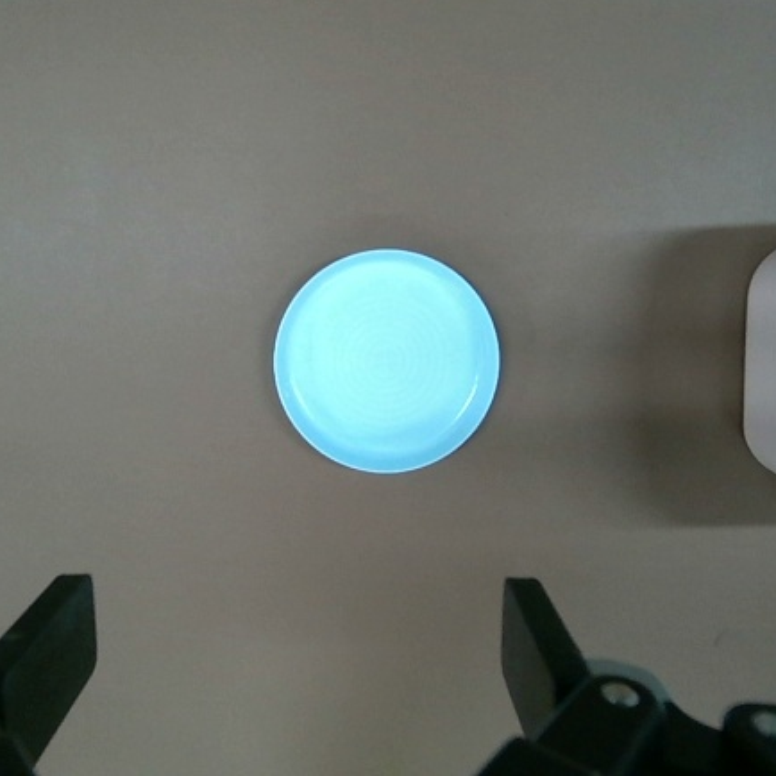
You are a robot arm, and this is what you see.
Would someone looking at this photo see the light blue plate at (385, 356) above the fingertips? yes
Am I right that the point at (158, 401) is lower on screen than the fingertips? no
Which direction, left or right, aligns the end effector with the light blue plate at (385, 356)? right
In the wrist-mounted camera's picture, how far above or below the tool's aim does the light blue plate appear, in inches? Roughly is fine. up: 1 inch
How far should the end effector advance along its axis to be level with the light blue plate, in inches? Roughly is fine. ~17 inches
